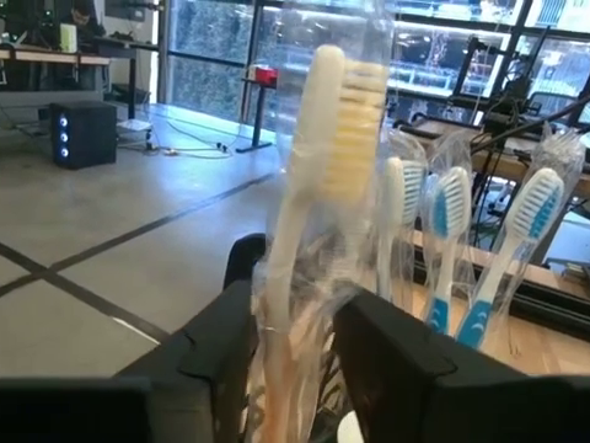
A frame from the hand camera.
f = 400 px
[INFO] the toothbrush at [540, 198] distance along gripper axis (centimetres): 6.2
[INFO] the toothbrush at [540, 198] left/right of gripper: right
